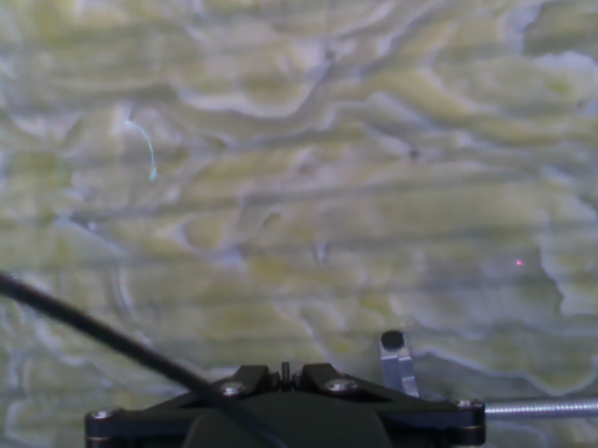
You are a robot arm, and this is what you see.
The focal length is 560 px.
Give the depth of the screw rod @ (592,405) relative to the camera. About 421 millimetres from the camera.
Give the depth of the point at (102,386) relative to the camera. About 472 millimetres from the camera.
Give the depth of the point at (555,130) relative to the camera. About 335 millimetres from the camera.
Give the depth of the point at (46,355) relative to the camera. About 461 millimetres from the camera.
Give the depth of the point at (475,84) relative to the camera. About 327 millimetres from the camera.
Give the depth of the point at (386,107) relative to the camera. About 339 millimetres from the camera.
